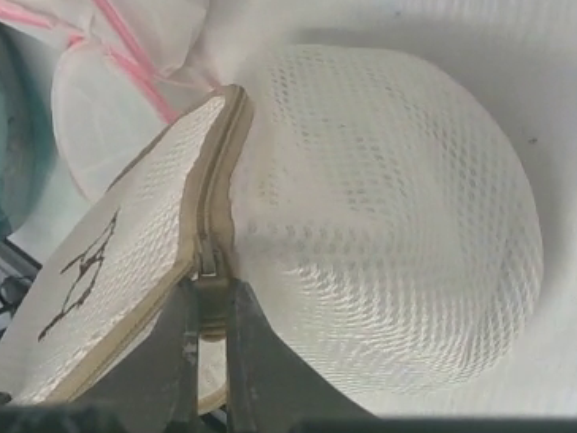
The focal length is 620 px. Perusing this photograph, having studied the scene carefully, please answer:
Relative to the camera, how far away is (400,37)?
27.3cm

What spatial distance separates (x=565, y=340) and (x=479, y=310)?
6.9 centimetres

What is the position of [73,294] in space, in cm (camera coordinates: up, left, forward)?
(-2.6, 7.2, 19.9)

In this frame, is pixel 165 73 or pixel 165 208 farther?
pixel 165 73

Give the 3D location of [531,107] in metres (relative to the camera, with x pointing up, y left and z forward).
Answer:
(0.042, -0.093, 0.248)

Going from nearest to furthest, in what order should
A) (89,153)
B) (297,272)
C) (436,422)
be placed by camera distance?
1. (436,422)
2. (297,272)
3. (89,153)

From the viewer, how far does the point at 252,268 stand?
0.16 m

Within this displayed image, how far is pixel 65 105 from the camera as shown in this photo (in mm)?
434

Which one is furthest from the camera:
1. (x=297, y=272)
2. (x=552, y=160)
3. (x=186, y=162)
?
(x=552, y=160)

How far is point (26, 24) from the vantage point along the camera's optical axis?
39.9 centimetres

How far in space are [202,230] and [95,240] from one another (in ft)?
0.27

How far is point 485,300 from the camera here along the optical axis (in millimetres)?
227

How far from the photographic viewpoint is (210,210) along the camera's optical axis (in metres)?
0.15

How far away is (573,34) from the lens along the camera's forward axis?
0.23m

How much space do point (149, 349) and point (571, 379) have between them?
9.12 inches

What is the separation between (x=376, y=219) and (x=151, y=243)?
0.07m

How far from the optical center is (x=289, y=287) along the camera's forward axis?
0.17m

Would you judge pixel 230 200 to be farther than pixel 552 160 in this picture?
No

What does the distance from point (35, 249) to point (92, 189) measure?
20.1cm

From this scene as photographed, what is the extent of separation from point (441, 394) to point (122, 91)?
259 mm

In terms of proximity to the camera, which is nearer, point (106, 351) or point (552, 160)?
point (106, 351)

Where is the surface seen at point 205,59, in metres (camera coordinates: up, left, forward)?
(0.091, 0.049, 0.357)

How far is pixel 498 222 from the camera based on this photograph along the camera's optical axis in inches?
8.89
